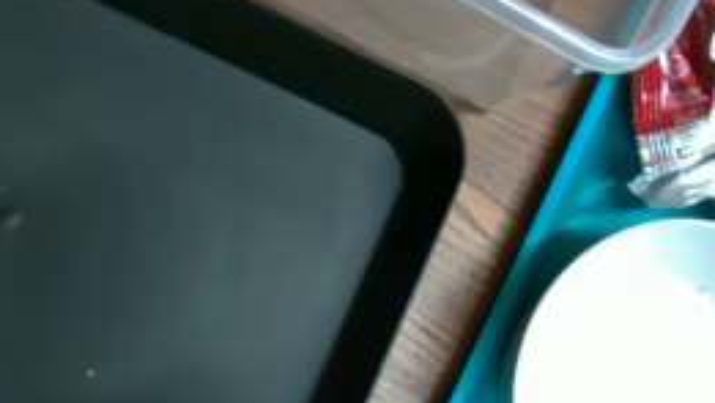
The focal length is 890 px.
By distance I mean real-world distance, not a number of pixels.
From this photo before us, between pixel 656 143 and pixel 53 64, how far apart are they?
215mm

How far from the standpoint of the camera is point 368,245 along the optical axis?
0.33m

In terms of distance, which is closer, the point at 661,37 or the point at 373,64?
the point at 661,37

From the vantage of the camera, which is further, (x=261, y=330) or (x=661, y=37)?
(x=261, y=330)

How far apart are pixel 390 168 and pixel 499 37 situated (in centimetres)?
8.1

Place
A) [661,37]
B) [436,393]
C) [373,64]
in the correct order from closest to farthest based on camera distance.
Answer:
[661,37] < [373,64] < [436,393]

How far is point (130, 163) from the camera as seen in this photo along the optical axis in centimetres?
31.5

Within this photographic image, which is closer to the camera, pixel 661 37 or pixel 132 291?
pixel 661 37

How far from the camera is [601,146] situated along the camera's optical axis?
1.146 ft

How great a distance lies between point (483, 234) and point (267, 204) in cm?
8.3

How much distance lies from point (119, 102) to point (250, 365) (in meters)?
0.10

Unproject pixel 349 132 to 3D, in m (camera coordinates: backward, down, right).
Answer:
(-0.332, -0.024, -0.004)

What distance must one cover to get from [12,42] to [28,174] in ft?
0.15

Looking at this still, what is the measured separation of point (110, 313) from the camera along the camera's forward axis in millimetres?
305

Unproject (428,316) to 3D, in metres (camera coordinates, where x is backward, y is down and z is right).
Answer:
(-0.332, 0.043, 0.026)

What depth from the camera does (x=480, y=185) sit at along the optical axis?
0.34 m

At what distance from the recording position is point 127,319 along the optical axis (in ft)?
1.00

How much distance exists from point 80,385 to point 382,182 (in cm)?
13.0

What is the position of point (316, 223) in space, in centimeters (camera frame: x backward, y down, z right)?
(-32.5, 0.8, -1.6)

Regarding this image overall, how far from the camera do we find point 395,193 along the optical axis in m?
0.33

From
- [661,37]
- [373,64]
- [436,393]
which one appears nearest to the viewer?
[661,37]

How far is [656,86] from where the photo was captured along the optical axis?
331 millimetres

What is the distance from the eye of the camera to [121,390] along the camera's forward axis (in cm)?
30.2
